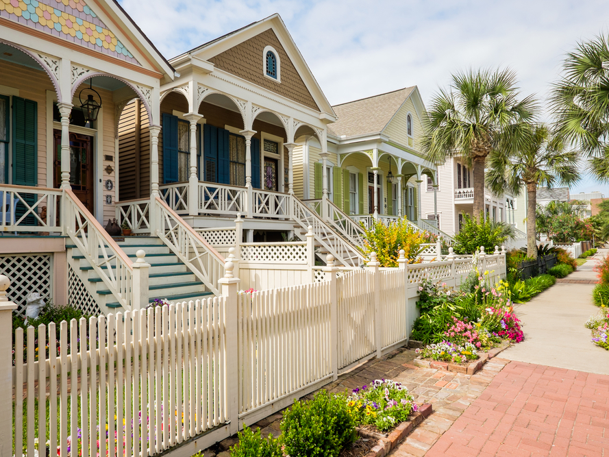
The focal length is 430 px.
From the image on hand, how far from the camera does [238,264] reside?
9.05 metres

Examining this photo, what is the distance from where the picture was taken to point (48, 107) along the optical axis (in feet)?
32.9

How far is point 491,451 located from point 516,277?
42.3 feet

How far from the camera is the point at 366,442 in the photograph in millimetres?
4070

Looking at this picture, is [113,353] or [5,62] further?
[5,62]

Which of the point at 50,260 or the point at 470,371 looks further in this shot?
the point at 50,260

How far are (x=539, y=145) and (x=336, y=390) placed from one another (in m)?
17.4

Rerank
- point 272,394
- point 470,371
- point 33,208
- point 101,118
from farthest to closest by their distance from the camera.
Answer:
point 101,118 > point 33,208 > point 470,371 > point 272,394

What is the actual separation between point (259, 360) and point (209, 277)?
14.4 feet

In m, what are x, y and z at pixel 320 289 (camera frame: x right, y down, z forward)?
(0.21, 0.79, 5.53)

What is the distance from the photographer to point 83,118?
10.8 m

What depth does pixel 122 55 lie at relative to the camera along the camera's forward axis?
9.50 m

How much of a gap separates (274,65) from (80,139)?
21.3ft

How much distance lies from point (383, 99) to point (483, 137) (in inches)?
332

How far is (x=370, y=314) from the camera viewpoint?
6674 mm

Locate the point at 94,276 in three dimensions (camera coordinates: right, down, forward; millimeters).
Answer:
(-3833, 874, 7732)

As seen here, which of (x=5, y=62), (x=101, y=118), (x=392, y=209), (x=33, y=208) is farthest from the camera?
(x=392, y=209)

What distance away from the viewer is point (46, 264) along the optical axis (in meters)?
8.20

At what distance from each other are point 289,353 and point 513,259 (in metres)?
14.0

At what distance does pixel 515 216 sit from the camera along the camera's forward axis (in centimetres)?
5519

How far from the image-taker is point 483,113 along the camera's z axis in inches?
635

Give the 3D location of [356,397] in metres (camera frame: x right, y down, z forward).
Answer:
(0.58, 1.88, 4.74)

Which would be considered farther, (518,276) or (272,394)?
(518,276)
